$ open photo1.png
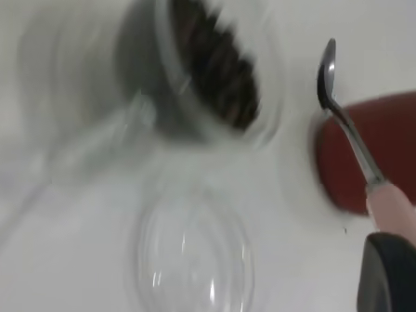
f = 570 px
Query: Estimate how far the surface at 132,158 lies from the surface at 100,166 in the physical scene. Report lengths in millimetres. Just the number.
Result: 22
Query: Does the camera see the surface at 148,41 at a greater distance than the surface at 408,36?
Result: no
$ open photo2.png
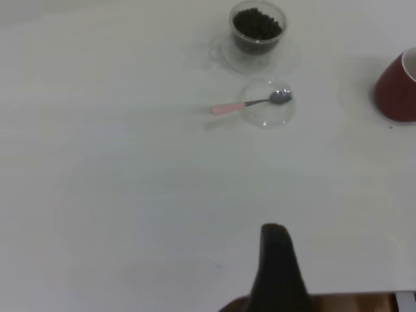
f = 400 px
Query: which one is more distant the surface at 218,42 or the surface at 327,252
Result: surface at 218,42
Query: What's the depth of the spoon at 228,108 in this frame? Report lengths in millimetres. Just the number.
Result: 595
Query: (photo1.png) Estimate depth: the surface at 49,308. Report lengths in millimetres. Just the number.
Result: 243
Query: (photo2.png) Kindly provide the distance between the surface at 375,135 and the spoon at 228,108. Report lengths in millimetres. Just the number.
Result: 222
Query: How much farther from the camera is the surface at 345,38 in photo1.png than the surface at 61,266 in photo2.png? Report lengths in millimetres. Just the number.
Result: 96
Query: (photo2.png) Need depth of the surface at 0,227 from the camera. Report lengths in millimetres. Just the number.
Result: 493
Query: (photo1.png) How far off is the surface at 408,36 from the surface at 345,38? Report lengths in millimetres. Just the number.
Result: 216
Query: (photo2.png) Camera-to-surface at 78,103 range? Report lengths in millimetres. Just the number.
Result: 581
